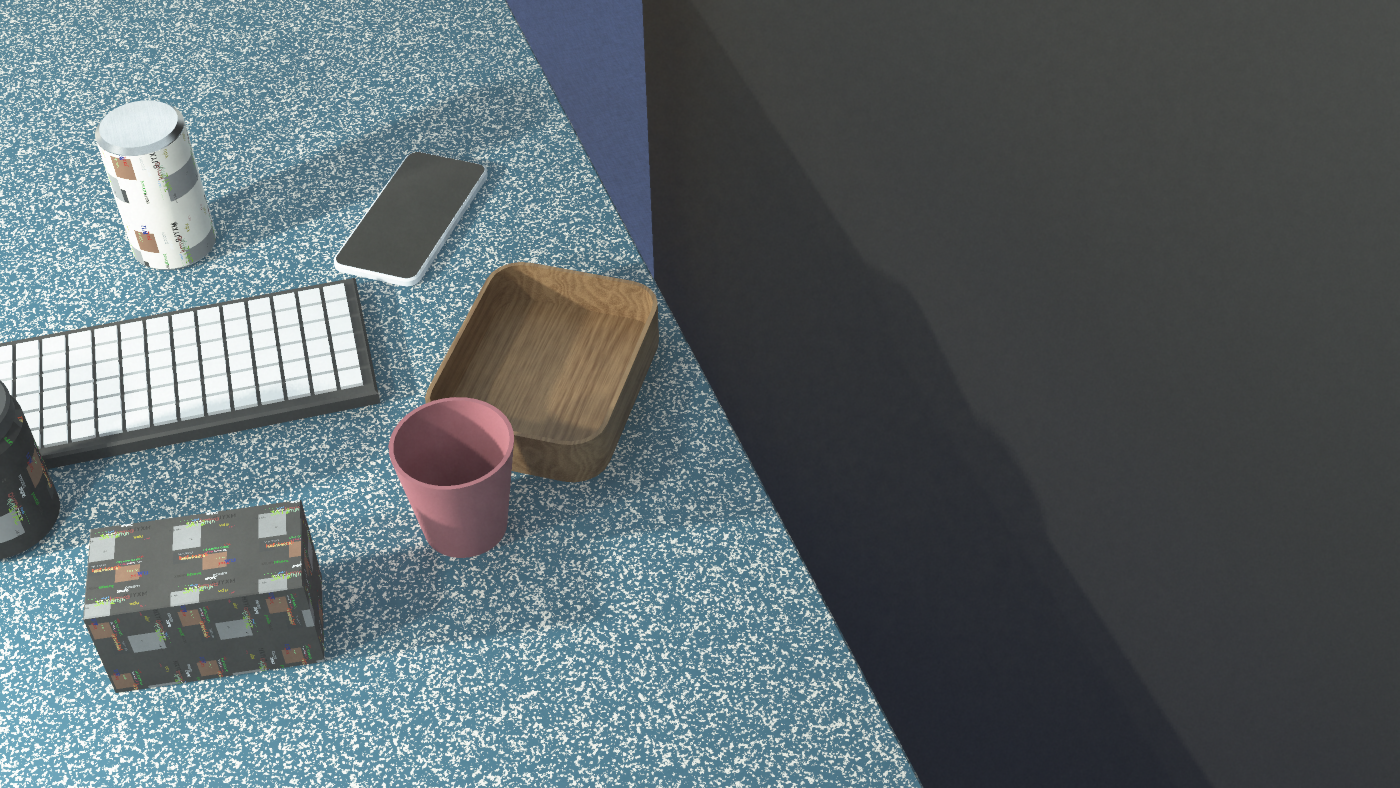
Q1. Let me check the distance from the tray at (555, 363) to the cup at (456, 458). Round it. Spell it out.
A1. fourteen centimetres

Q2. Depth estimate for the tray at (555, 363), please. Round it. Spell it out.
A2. one hundred thirty centimetres

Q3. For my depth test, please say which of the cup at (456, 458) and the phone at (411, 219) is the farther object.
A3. the phone

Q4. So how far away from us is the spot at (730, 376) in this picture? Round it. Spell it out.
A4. two hundred three centimetres

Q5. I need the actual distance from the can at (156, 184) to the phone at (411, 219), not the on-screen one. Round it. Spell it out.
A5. twenty centimetres

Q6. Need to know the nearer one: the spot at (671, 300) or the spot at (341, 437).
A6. the spot at (341, 437)

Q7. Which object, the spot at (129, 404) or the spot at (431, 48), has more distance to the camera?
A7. the spot at (431, 48)

